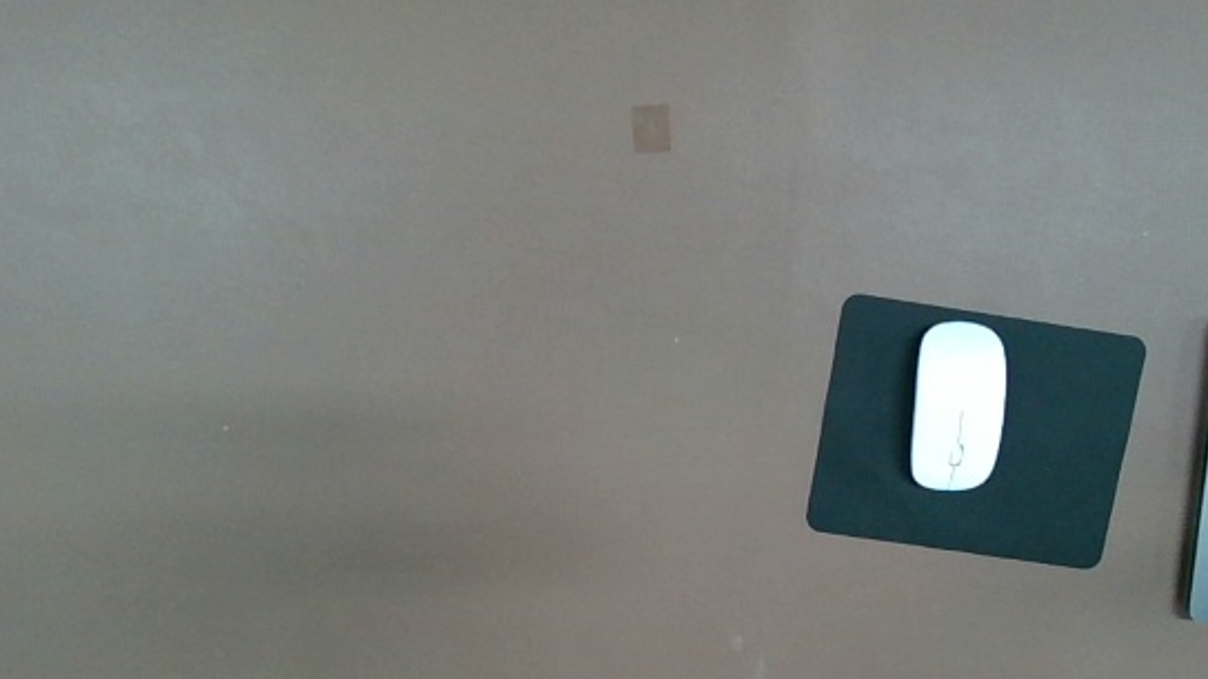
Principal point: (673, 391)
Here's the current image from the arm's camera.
[request] Compute the position of the white mouse relative to the camera in inches. Axis convention: x right, y down, z forward.
[reply] (7.3, 0.4, 22.0)
